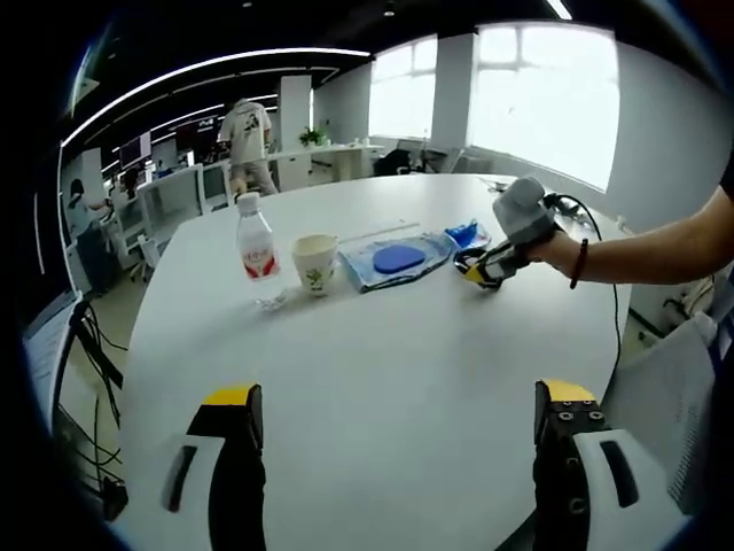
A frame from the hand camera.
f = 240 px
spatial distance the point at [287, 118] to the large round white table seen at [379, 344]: 578.4 centimetres.
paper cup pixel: [314, 262]
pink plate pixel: Not in this picture.
